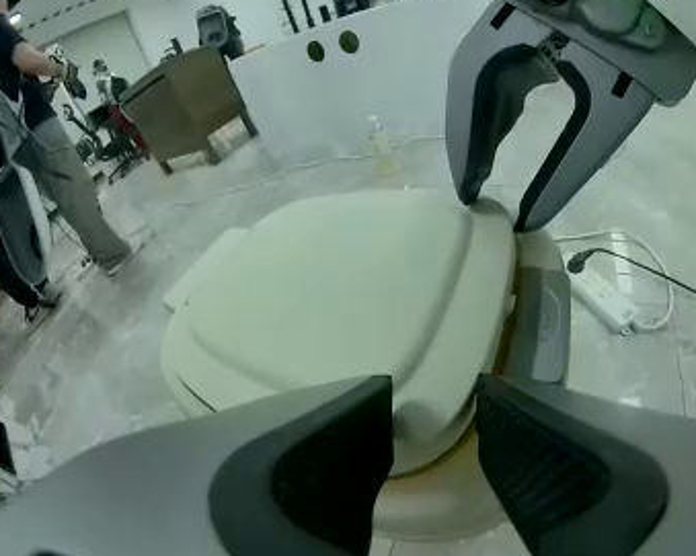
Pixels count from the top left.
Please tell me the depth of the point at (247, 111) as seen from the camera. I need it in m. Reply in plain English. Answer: Along the camera's viewing axis, the point at (247, 111) is 2.238 meters out.
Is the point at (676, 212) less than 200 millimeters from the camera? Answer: No.
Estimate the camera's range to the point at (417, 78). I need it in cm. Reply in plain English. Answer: Along the camera's viewing axis, the point at (417, 78) is 121.8 centimeters out.
